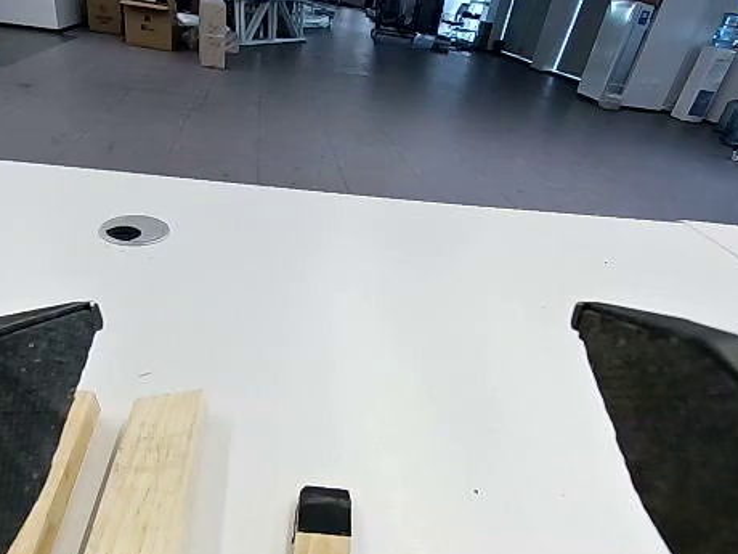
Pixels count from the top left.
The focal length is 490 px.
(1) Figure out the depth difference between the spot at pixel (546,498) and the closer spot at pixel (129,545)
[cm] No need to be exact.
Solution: 8
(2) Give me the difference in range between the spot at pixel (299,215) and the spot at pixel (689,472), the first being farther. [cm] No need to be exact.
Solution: 44
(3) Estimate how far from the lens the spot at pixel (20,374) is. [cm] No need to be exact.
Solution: 7
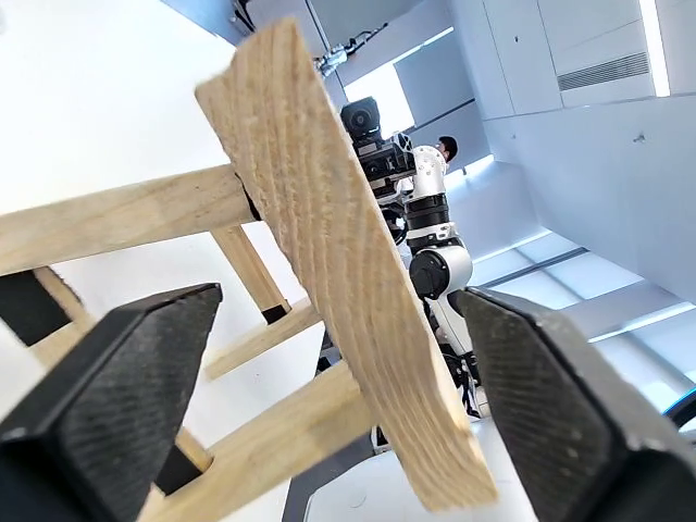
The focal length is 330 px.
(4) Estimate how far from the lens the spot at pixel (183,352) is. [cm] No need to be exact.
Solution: 8
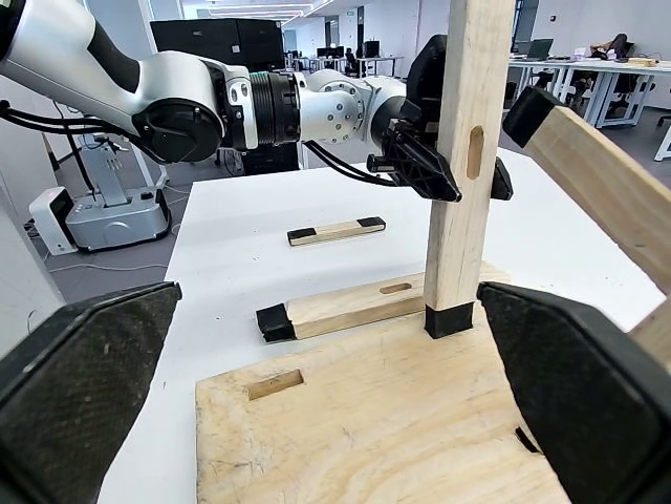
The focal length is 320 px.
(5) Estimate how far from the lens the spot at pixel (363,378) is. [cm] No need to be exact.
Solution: 22
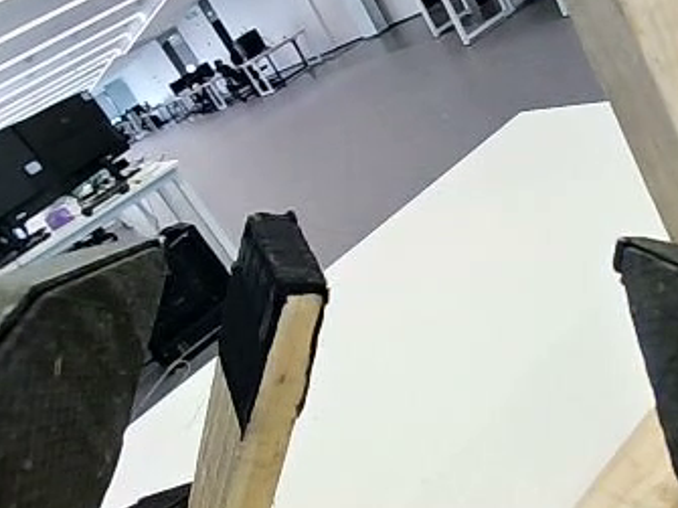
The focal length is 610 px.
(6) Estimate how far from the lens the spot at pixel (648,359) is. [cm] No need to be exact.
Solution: 9
